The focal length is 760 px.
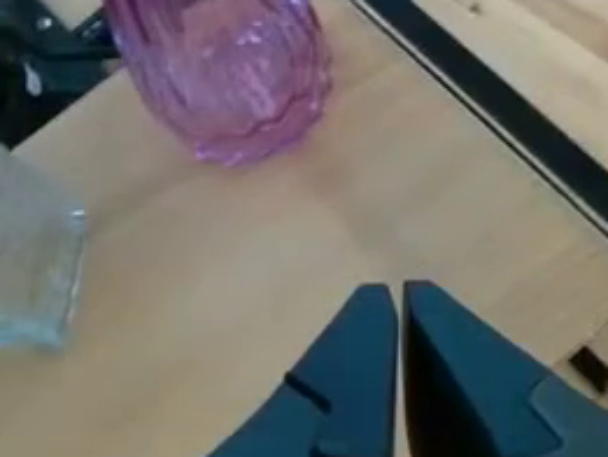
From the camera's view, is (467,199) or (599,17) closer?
(467,199)

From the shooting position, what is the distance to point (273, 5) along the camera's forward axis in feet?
0.781

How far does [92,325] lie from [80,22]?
13.15 inches

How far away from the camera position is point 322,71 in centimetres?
26.2

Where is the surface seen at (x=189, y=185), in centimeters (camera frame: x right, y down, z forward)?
(-4.2, -1.6, 27.8)

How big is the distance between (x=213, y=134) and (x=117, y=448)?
0.106 meters

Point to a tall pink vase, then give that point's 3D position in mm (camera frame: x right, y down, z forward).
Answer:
[196, 26], at (-33, -62, 230)

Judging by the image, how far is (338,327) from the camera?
89 mm

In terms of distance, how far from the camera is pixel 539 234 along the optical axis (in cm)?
23.4

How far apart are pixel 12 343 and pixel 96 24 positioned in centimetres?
29.8

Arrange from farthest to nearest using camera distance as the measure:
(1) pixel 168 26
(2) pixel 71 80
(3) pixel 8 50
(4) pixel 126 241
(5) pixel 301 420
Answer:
(2) pixel 71 80
(3) pixel 8 50
(4) pixel 126 241
(1) pixel 168 26
(5) pixel 301 420

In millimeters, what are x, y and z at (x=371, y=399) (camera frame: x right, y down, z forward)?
(6, 16, 71)

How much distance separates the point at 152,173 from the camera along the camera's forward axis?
0.285 metres

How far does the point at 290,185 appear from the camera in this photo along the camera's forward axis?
0.266 meters

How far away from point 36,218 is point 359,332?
19.3 cm

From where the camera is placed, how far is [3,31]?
0.391m

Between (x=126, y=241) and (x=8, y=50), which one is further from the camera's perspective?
(x=8, y=50)

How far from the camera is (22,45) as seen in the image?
0.406 metres
